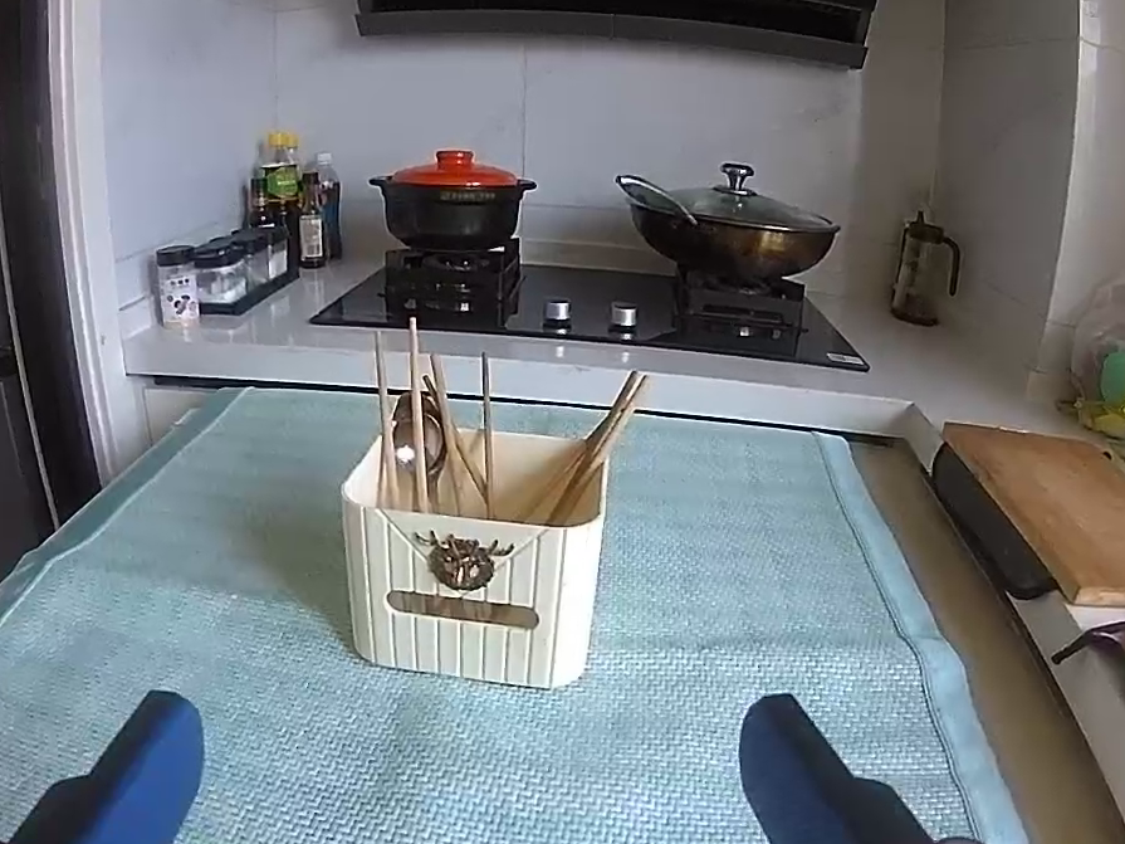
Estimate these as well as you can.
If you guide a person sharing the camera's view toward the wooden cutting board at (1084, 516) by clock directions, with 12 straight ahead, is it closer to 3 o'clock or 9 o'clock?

3 o'clock

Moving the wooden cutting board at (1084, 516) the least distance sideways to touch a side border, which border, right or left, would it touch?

Right

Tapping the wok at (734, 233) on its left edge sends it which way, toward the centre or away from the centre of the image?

Away from the centre

